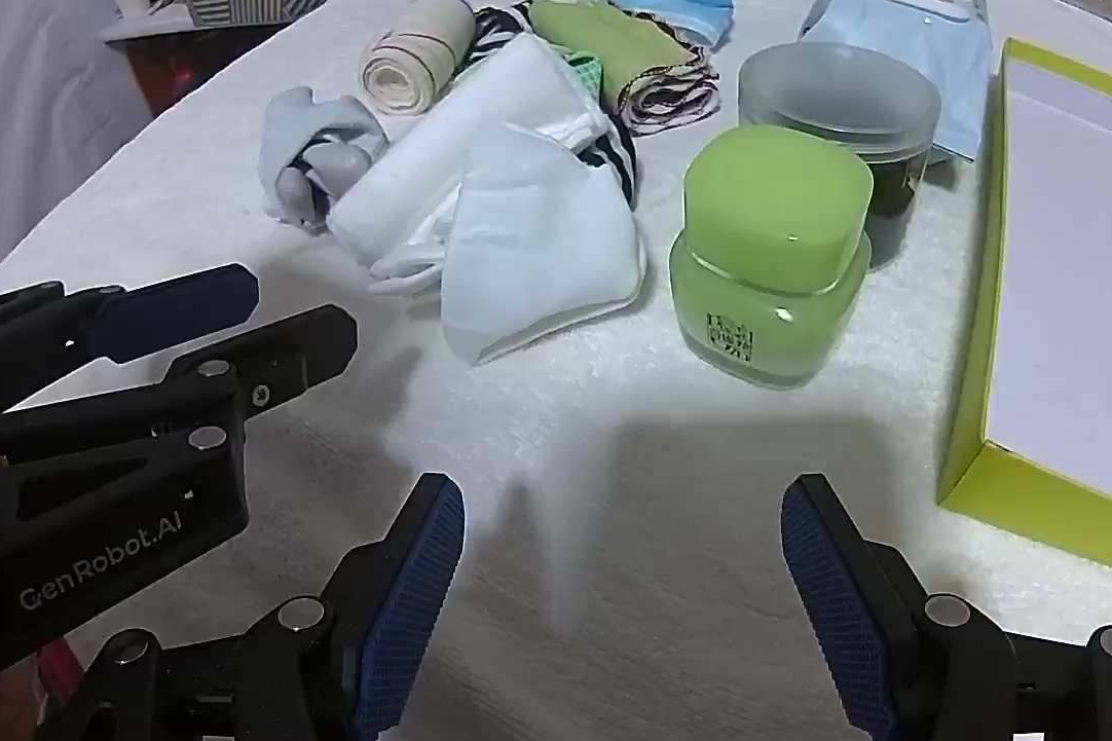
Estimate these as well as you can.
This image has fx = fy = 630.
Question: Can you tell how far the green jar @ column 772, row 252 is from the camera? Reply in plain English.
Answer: The green jar @ column 772, row 252 is at a depth of 147 millimetres.

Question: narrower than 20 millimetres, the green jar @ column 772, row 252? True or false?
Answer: false

